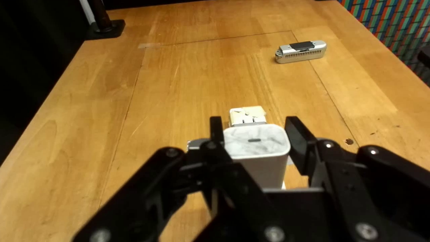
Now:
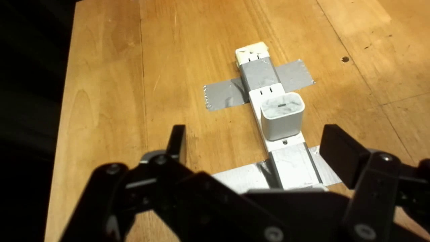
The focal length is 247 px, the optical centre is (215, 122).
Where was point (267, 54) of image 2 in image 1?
[264, 119]
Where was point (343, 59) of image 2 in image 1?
[347, 141]
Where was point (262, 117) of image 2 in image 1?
hidden
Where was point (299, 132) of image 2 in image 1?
hidden
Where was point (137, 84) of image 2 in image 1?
[115, 125]
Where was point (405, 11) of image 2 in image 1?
[412, 105]
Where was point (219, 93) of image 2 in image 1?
hidden
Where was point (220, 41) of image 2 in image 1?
[216, 100]
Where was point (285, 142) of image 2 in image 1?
hidden
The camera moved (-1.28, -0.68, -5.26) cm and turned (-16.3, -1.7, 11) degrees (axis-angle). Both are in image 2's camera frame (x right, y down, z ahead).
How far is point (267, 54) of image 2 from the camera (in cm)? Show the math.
Match in image 1: (264, 119)
Lens distortion: small
Corrected for the turn = (264, 119) rotated by (16.3, 1.7, -11) degrees = (266, 36)
Parallax in y = 36 − 54 = -18 px
Pixels from centre = 36 − 122 = -86 px
Depth = (focal length × move down − pixels from centre × move ahead) / parallax = (247 × (-0.68) − (-86) × (-5.26)) / (-18) = (-167.96 − 452.36) / (-18) = -620.32 / (-18) = 34.5 cm
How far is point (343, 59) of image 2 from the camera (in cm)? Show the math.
Match in image 1: (347, 141)
Lens distortion: small
Corrected for the turn = (347, 141) rotated by (16.3, 1.7, -11) degrees = (356, 42)
Parallax in y = 42 − 59 = -17 px
Pixels from centre = 42 − 122 = -80 px
Depth = (focal length × move down − pixels from centre × move ahead) / parallax = (247 × (-0.68) − (-80) × (-5.26)) / (-17) = (-167.96 − 420.8) / (-17) = -588.76 / (-17) = 34.6 cm
